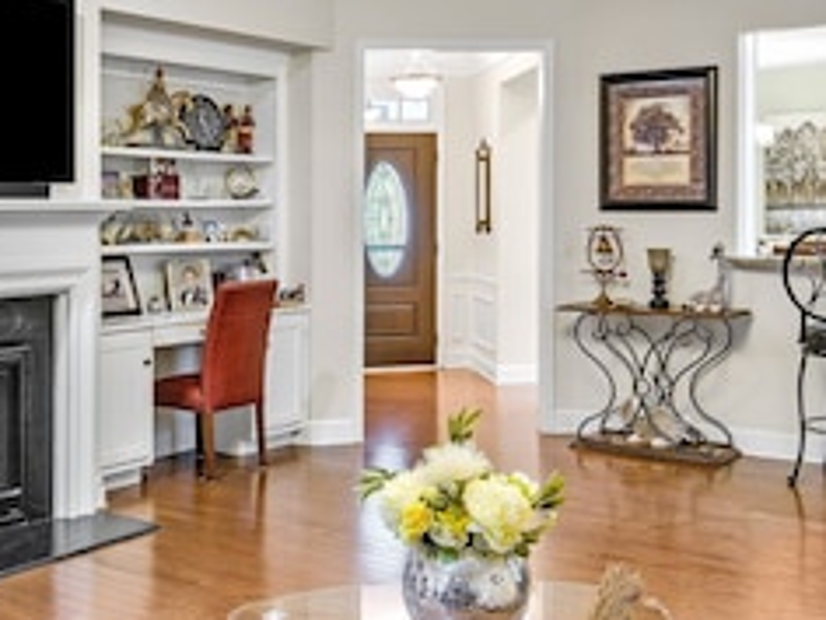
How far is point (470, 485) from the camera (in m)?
2.15
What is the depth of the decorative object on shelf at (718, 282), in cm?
608.2
